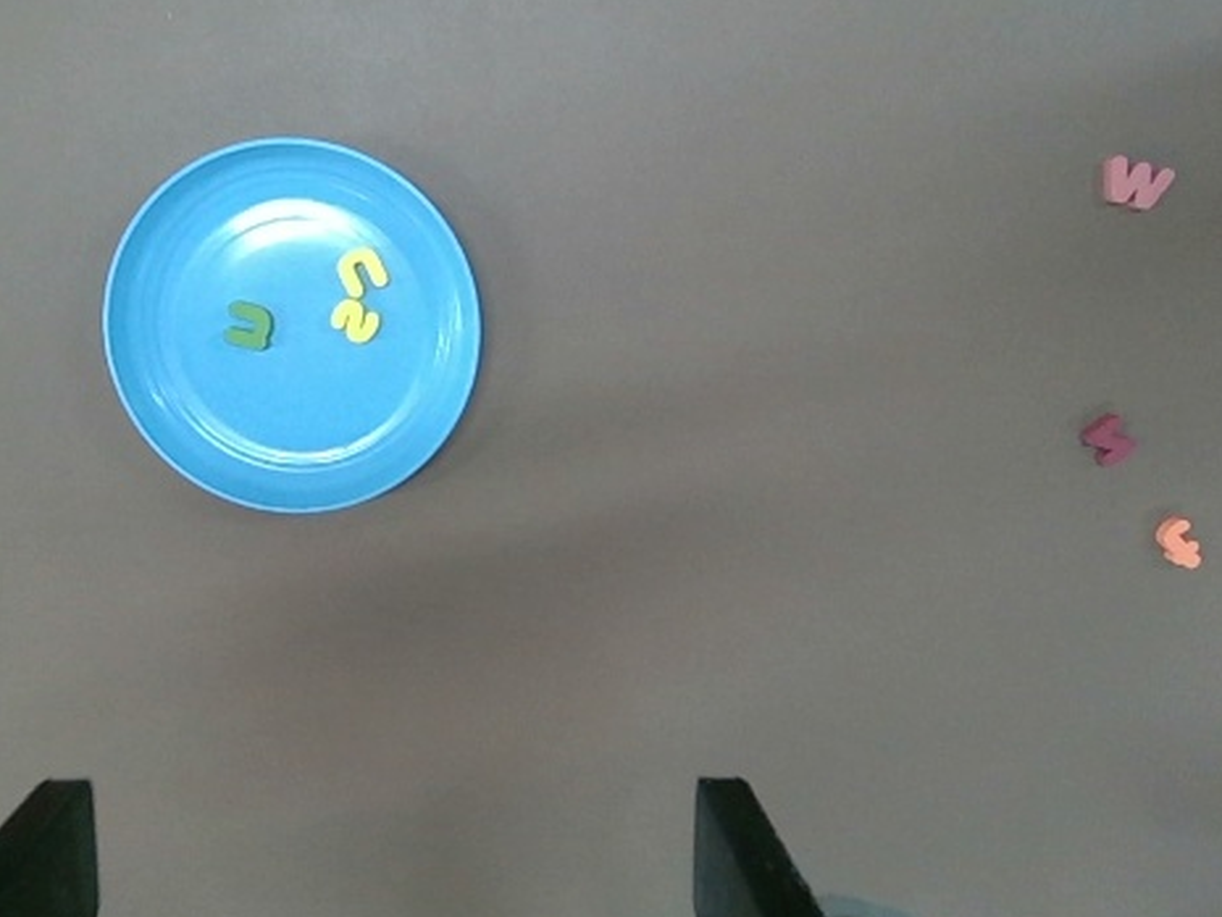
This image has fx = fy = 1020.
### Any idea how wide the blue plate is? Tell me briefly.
198mm or so.

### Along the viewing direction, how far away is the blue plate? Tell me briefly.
About 552mm.

